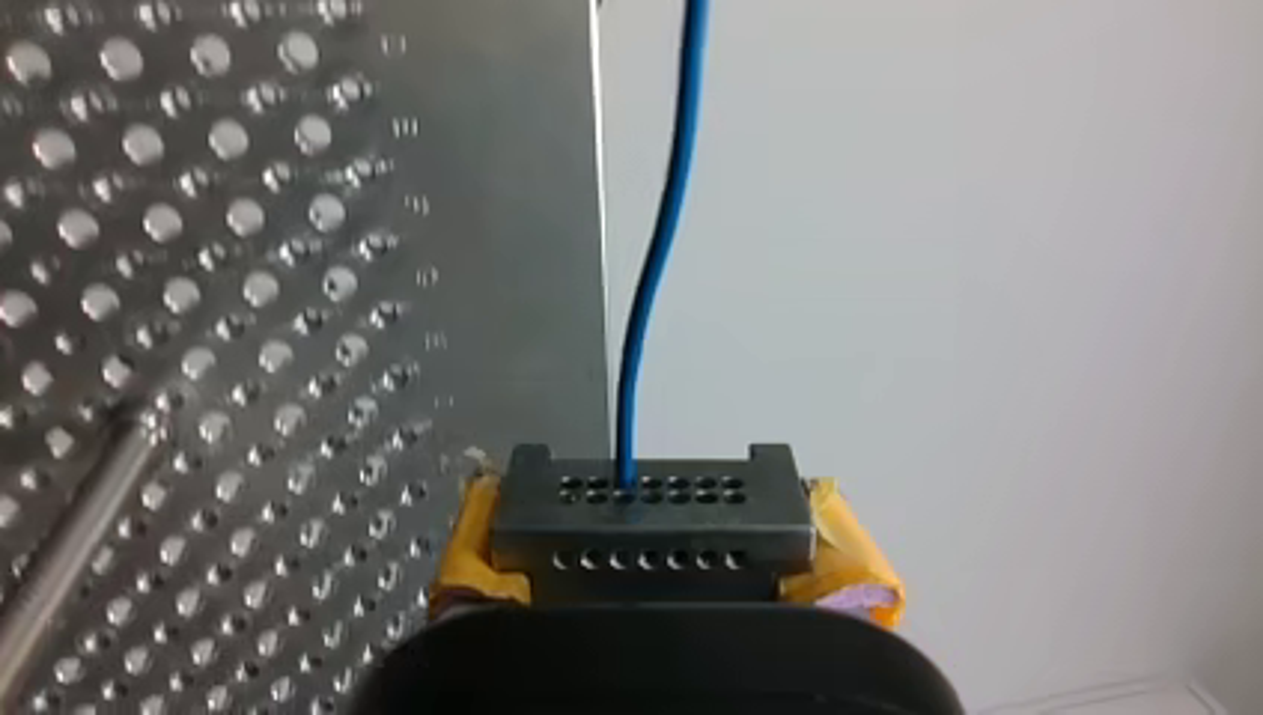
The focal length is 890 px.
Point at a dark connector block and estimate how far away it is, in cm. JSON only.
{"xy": [689, 537], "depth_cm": 11.2}
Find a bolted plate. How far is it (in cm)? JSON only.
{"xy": [299, 183], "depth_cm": 23.1}
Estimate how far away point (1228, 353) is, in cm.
115.8
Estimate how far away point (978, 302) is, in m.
1.05
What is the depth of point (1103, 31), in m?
0.93
